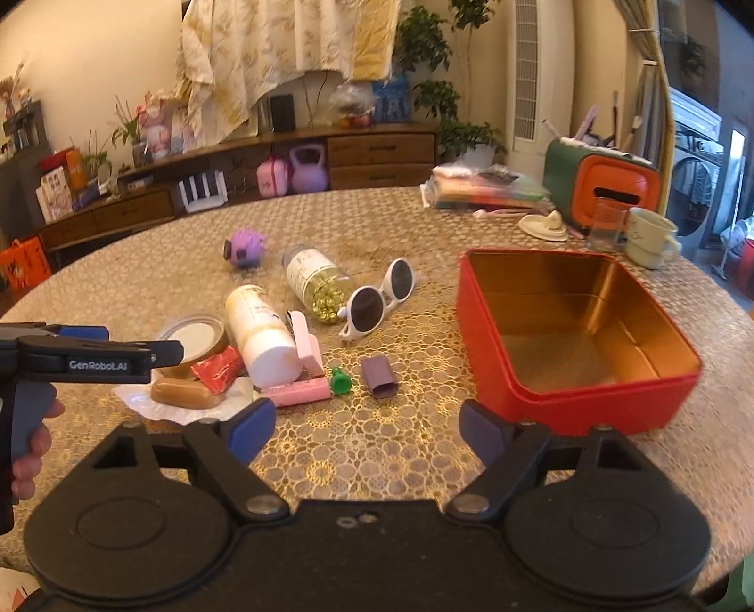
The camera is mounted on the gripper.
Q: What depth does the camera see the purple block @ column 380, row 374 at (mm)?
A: I'd estimate 266mm.
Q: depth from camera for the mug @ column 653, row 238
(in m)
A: I'd say 0.379m.
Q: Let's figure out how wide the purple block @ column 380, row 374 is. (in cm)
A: 2.3cm, roughly.
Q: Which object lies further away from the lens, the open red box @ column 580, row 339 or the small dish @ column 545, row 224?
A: Looks like the small dish.
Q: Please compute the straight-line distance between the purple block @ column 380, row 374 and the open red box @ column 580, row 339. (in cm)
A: They're about 21.0cm apart.
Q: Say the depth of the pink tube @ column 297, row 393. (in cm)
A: That's 25.7cm.
